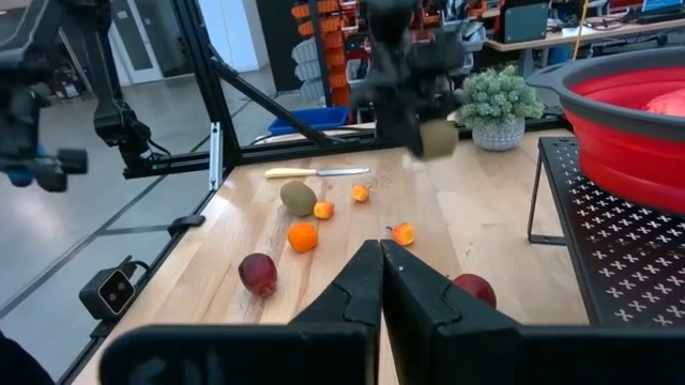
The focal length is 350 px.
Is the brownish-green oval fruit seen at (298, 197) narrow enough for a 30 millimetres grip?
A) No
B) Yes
A) No
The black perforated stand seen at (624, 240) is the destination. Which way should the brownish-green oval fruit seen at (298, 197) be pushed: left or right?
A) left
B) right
B) right
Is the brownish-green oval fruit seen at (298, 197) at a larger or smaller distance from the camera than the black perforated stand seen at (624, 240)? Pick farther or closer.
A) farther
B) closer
A) farther
